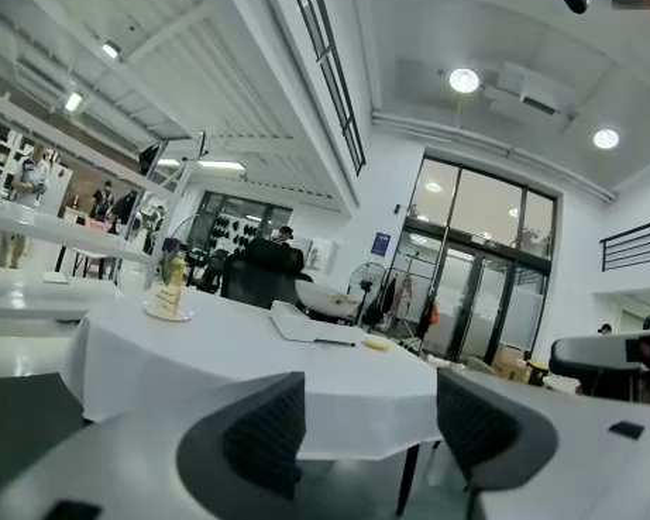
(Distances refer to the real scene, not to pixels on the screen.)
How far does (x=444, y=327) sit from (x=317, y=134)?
3.973m

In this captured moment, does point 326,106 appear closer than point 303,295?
No

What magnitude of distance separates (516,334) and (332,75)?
5677mm

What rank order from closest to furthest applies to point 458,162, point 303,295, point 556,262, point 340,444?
point 340,444 → point 303,295 → point 556,262 → point 458,162

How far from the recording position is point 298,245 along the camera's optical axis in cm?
420.7

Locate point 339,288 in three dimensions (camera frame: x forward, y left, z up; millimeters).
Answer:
(4178, -269, -555)

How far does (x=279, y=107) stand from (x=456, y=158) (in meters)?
4.171

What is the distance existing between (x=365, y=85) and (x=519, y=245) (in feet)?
15.562

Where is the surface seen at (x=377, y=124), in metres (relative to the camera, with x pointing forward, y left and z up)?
(4.555, -1.117, 3.277)

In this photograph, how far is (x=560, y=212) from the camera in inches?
118.08

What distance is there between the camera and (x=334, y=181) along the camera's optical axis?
3188 mm

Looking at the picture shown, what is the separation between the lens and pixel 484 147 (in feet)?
11.655

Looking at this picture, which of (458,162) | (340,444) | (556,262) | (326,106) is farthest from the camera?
(458,162)

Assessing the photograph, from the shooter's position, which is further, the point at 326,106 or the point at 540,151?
the point at 540,151

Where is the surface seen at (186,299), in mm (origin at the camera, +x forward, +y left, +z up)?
(800, 550, -147)

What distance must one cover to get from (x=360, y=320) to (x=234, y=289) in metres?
3.090

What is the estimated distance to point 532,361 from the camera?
8.070ft

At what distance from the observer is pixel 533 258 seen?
3.199 m

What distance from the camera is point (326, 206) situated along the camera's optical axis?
4.600 meters

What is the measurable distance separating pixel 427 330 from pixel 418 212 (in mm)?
2534

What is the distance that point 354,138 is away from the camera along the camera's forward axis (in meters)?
3.748

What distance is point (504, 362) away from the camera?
2.611 m

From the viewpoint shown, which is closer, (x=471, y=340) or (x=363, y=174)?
(x=471, y=340)
